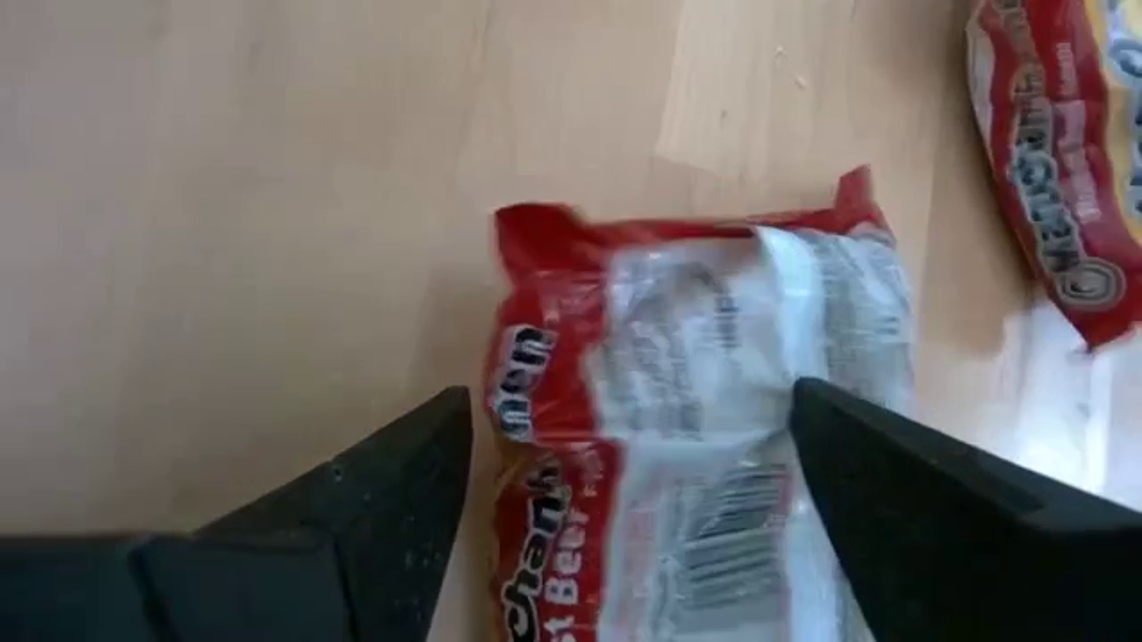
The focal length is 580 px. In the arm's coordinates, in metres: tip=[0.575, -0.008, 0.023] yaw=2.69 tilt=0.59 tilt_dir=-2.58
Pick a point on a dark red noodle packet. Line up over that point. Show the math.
Dark red noodle packet: at (695, 393)
Spot straight below the gripper: (622, 421)
Error right in the picture ≈ 0.009 m
Error up in the picture ≈ 0.005 m
Picture right, in the arm's axes = (cos(yaw), sin(yaw)) = (cos(2.69), sin(2.69)) = (-0.900, 0.436)
Picture up, in the arm's axes = (-sin(yaw), cos(yaw)) = (-0.436, -0.900)
Move = error right * picture right + error up * picture up = 0.009 * (-0.900, 0.436) + 0.005 * (-0.436, -0.900) = (-0.010, -0.001) m
Target = tip + move = (0.575, -0.008) + (-0.010, -0.001) = (0.565, -0.009) m
Length of the move = sqrt((-0.010)^2 + (-0.001)^2) = 0.010 m
Lined up to begin with (within 0.02 m)? 0.010 < 0.02, so yes
